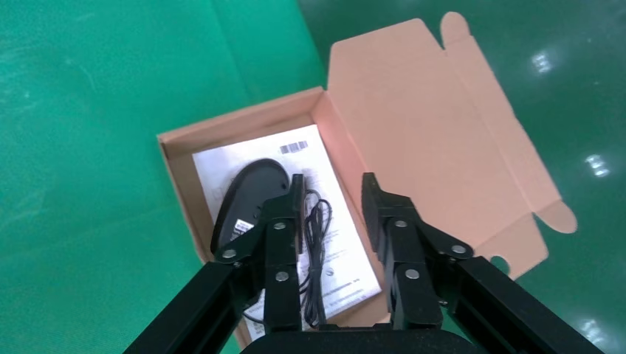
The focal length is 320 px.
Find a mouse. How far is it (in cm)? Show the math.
Position in the image: (246, 196)
Edge pixels: (213, 231), (281, 165)
Apparent size = √((281 − 213)² + (231 − 165)²) = 95 px
True size ≈ 9.6 cm
Distance from the camera = focal length × true size / apparent size = 320 × 9.6 / 95 = 32.3 cm
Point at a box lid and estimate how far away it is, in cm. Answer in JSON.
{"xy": [428, 133], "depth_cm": 34.8}
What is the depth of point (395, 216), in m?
0.111
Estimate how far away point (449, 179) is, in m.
0.341
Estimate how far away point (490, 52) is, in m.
0.448
